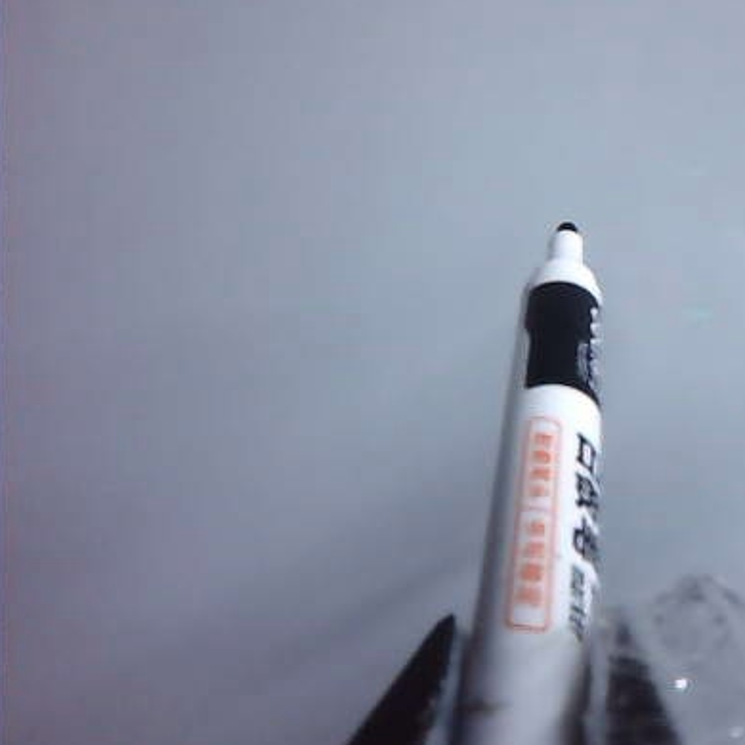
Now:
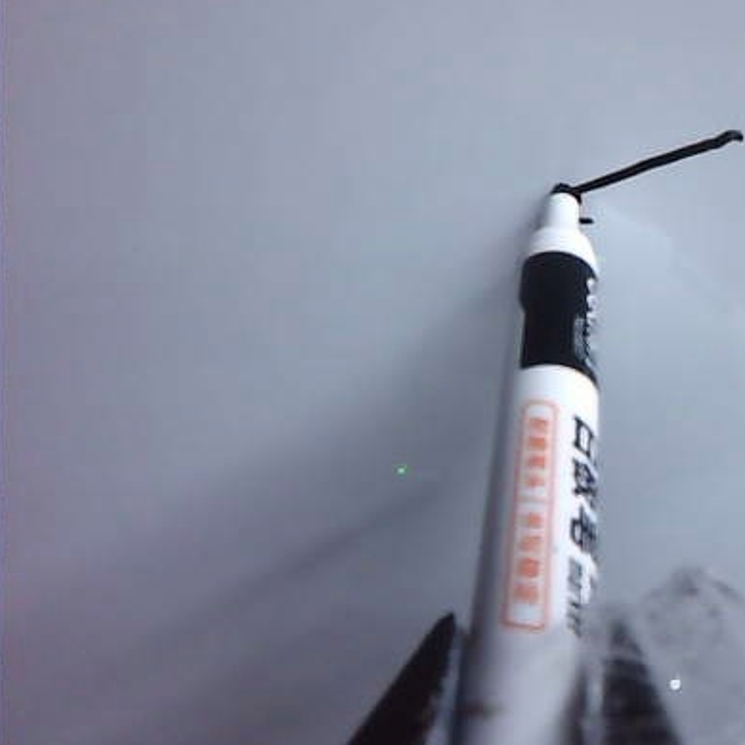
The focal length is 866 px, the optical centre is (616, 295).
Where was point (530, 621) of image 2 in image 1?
moved
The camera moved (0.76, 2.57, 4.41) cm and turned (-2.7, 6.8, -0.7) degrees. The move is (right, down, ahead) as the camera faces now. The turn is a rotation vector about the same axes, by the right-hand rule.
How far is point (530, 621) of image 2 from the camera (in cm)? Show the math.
Match in image 1: it moved, so can't triangulate
Depth by eye ≈ 8.9 cm
